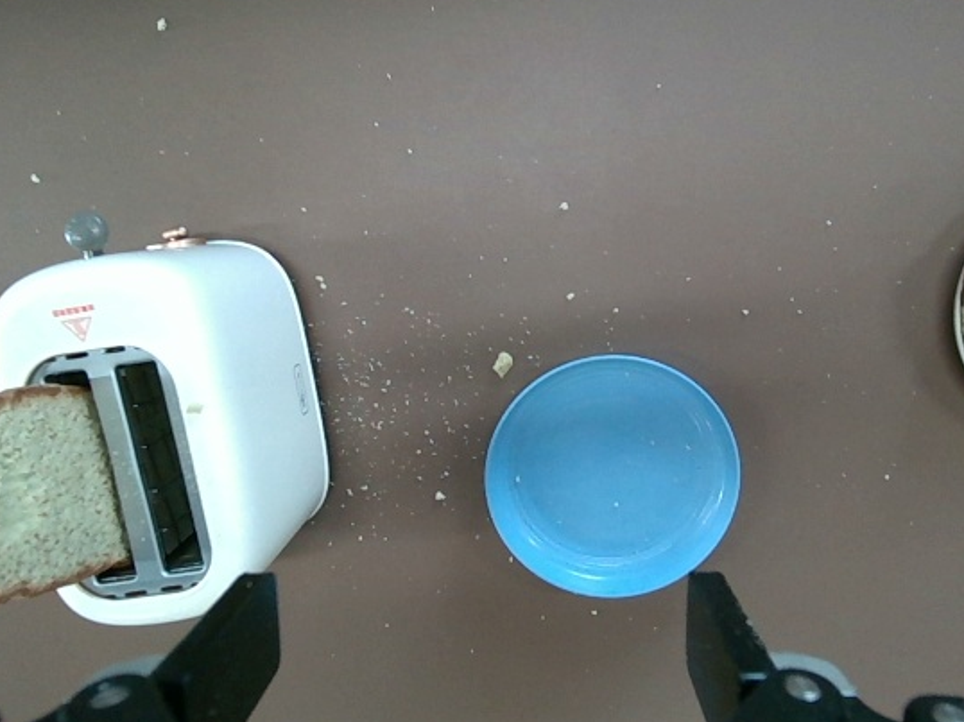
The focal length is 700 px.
Operator: Would the fingertips undershoot the blue plate near (613,455) if the gripper advanced 50 cm?
Robot: no
Operator: Measured directly from the gripper's fingertips, is the slice near (34,515) more than 20 cm away?
Robot: yes
Operator: Direction to move the blue plate near (613,455) so it's aligned with the gripper (right/left, image frame)?
Robot: left
Operator: Should the toaster near (183,330) be slid right or left to be centred horizontally, assuming the camera doesn't move?
Robot: right
Operator: The toaster near (183,330) remains still. In the picture, must the blue plate near (613,455) travel down or up to get to it?
Robot: up
